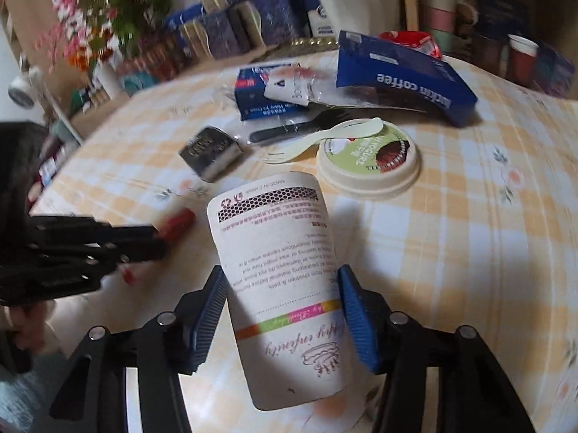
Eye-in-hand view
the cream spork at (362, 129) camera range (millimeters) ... 199
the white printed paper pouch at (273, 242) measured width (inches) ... 2.0
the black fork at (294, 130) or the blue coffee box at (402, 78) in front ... blue coffee box
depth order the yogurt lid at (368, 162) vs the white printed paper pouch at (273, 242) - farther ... yogurt lid
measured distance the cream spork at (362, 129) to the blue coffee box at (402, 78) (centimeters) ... 6.3
